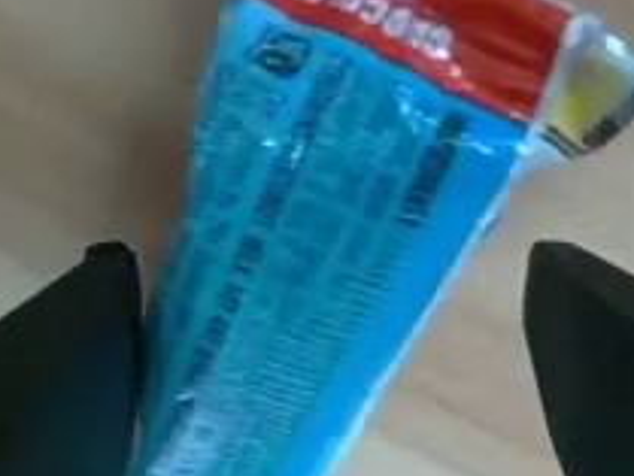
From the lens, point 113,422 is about 9.3 centimeters away.
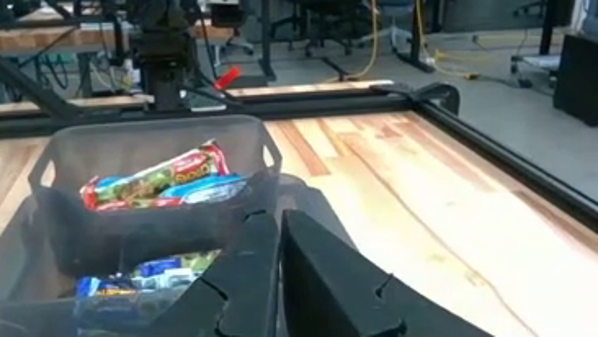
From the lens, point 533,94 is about 408.8 centimeters away.
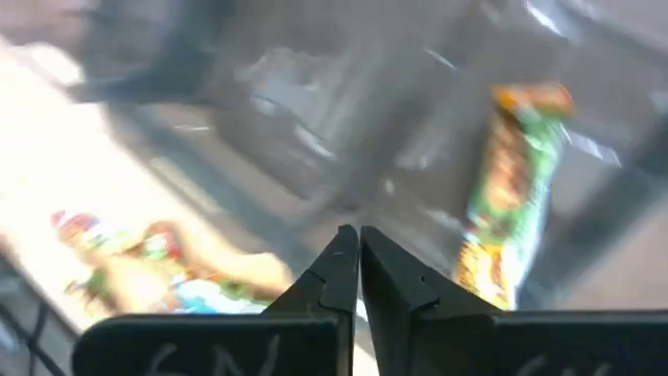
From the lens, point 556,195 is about 18.7 centimeters away.
